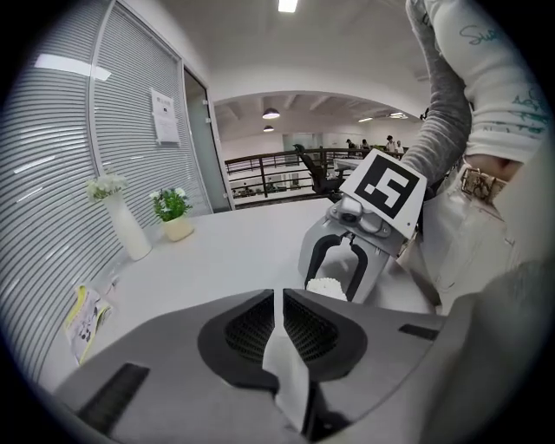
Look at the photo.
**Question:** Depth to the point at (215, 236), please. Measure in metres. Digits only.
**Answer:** 0.404

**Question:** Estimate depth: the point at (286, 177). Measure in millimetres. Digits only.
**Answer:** 3780

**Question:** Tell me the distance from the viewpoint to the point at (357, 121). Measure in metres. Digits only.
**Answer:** 4.418

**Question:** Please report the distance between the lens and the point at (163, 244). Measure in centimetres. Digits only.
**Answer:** 39.2

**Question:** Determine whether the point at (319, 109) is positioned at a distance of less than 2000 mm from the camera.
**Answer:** No

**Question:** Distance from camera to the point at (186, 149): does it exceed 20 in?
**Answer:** Yes

